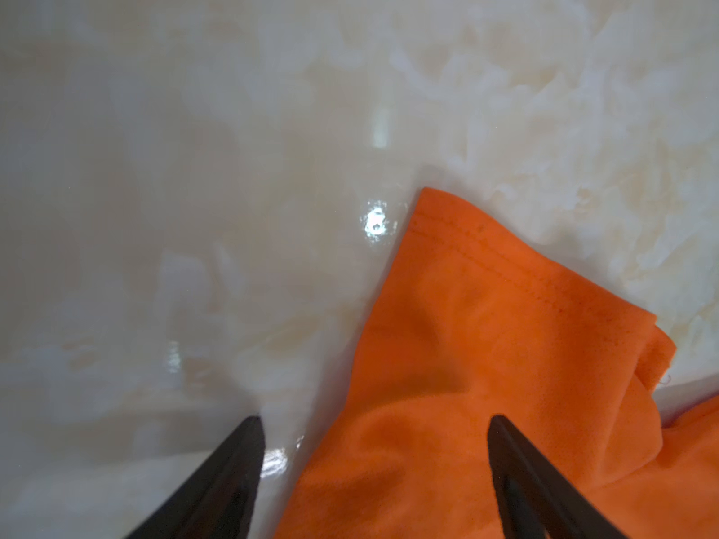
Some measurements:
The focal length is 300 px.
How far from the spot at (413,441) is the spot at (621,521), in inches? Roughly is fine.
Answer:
6 in
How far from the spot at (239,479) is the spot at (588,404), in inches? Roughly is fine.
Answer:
5 in
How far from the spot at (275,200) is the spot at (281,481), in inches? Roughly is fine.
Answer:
3 in
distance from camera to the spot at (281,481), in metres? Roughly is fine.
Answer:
0.11 m
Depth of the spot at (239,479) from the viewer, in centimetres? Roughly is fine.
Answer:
8 cm
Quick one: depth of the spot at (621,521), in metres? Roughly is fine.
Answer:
0.15 m
